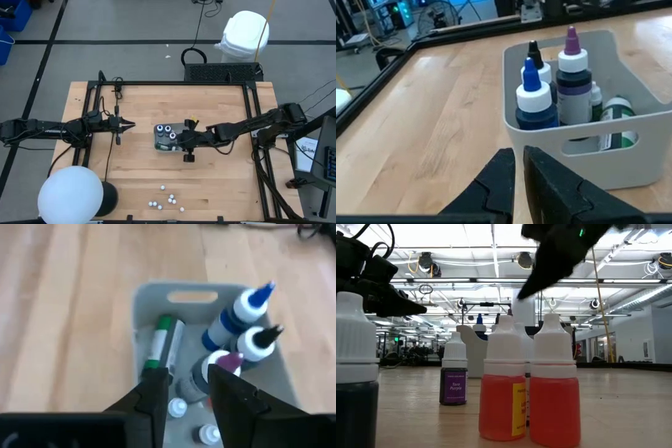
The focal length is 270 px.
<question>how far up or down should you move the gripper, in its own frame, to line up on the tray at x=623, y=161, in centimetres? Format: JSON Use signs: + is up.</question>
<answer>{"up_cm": -6.0}</answer>
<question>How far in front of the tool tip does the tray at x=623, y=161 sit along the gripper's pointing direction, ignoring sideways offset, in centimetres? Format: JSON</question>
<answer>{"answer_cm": 9.2}</answer>
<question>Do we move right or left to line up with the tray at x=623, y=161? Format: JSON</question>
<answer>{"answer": "right"}</answer>
